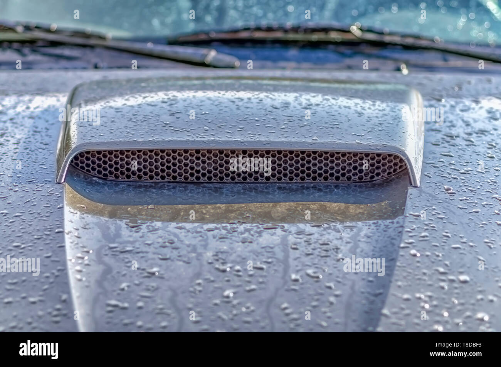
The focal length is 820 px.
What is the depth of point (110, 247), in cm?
116.9
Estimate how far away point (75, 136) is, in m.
1.355
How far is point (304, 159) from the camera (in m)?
1.341
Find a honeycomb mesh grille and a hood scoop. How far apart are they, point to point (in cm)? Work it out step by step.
Honeycomb mesh grille: at (232, 166), depth ≈ 133.3 cm
Hood scoop: at (242, 130), depth ≈ 133.7 cm
Offset in the image plane ≈ 6.2 cm
Depth offset = 133.7 - 133.3 = 0.4 cm
Distance = sqrt(offset in the image plane^2 + depth offset^2) = sqrt(6.2^2 + 0.4^2) = 6.2 cm
